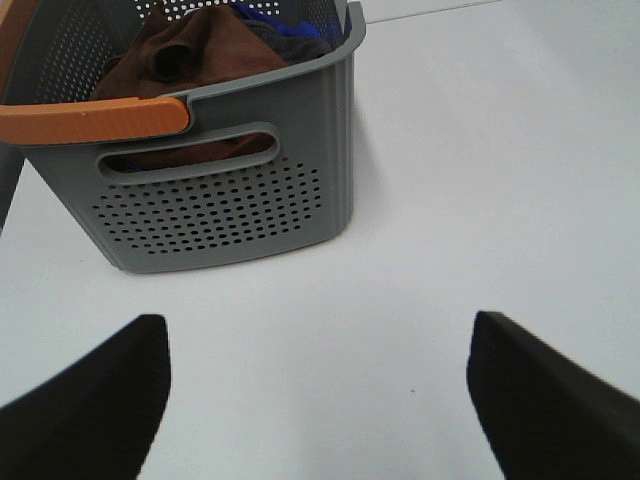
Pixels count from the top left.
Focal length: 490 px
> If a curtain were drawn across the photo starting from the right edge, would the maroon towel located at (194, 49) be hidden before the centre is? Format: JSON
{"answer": "no"}
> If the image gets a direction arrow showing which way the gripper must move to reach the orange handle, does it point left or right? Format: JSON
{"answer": "left"}
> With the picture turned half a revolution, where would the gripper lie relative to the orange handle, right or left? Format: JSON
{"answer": "left"}
